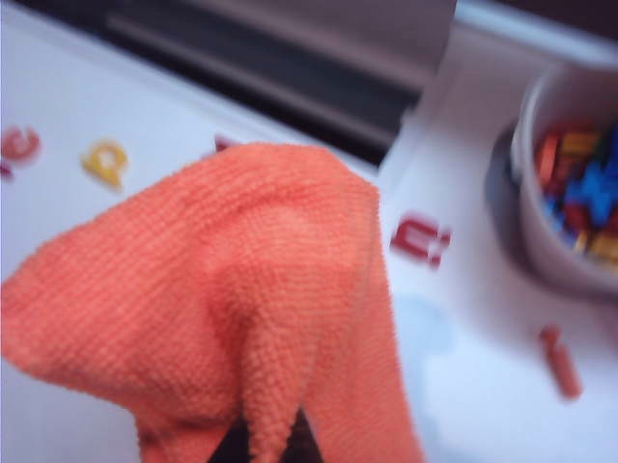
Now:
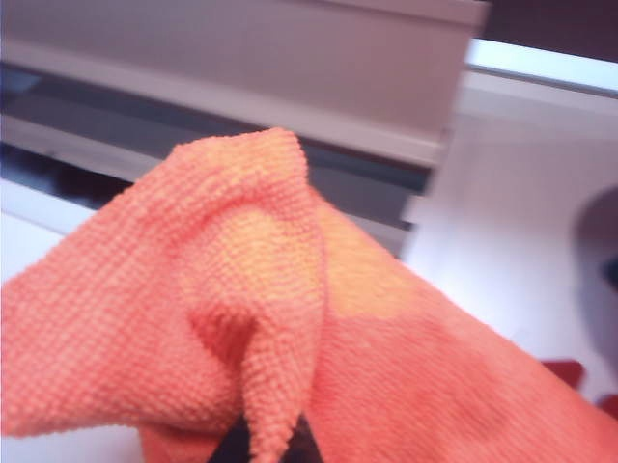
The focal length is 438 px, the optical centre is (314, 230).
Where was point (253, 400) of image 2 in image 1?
moved
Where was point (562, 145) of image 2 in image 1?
[508, 86]
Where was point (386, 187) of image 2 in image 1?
[387, 102]
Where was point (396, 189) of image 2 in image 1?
[392, 104]
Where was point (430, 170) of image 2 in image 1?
[417, 94]
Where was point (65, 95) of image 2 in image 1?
[183, 19]
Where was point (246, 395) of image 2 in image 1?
moved
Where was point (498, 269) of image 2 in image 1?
[441, 157]
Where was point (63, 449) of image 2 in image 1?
hidden
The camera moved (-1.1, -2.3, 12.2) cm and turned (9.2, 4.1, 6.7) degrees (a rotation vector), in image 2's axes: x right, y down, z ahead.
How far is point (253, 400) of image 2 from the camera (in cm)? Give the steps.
Same point in image 1: it moved, so can't triangulate
Estimated depth: about 8.9 cm
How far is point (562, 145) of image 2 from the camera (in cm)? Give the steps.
Same point in image 1: (508, 86)
Lens distortion: small
Without the rotation = (508, 86) rotated by (-9.2, -4.1, -6.7) degrees = (452, 145)
Parallax in x = 452 - 562 = -110 px
Pixels from centre = 452 - 314 = 138 px
Depth = (focal length * move right - pixels from centre * move ahead) / parallax = (438 * (-1.1) - 138 * 12.2) / (-110) = (-481.8 - 1683.6) / (-110) = -2165.4 / (-110) = 19.7 cm
